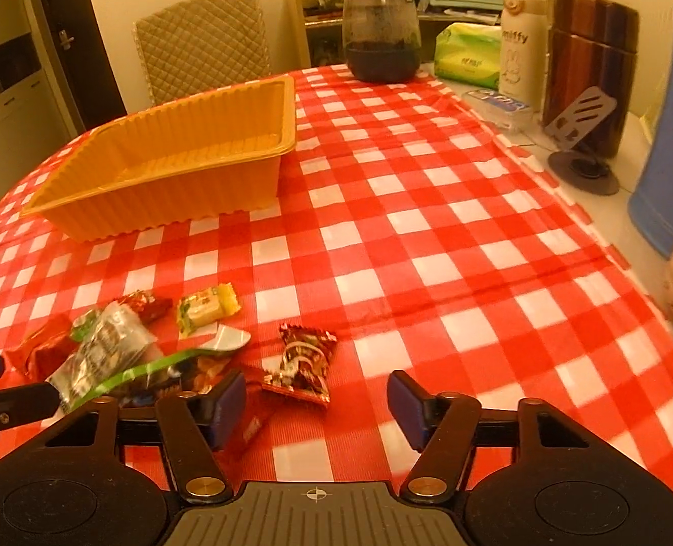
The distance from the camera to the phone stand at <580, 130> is 29.5 centimetres.
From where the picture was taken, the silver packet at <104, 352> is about 19.0 centimetres away.
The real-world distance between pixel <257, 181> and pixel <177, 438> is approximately 25.2 centimetres.
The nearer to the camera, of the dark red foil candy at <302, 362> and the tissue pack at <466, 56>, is the dark red foil candy.
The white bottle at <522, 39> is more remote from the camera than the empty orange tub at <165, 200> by 9.0 centimetres.
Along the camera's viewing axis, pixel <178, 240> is 30.6 centimetres out.
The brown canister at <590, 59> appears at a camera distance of 29.8 centimetres.
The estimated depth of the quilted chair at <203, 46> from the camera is 102.4 centimetres.
